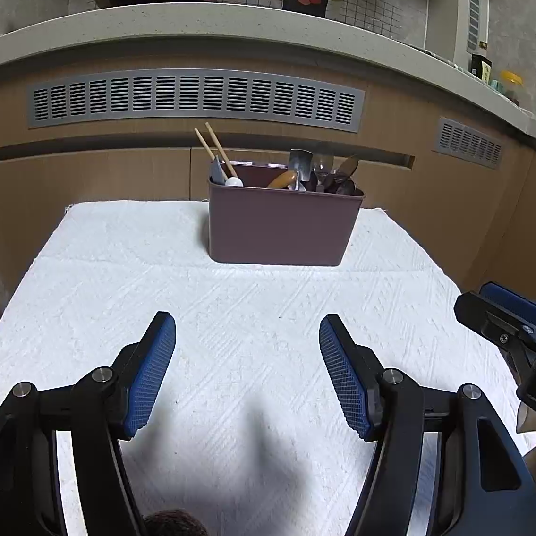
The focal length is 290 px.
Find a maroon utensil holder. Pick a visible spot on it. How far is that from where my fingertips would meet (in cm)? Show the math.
Where the fingertips would meet: pixel (245, 317), depth ≈ 13.1 cm
Maroon utensil holder: pixel (257, 223), depth ≈ 34.0 cm
Ahead = object depth − fingertip depth = 34.0 − 13.1 = 20.9 cm
Right of the fingertips ≈ 1.3 cm
Down from the fingertips ≈ -5.6 cm
Straight-line distance = √(ahead² + right² + down²) = √(20.9² + 1.3² + (-5.6)²) = 21.7 cm
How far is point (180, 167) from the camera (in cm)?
47.9
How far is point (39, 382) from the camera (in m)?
0.191
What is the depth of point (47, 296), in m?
0.278
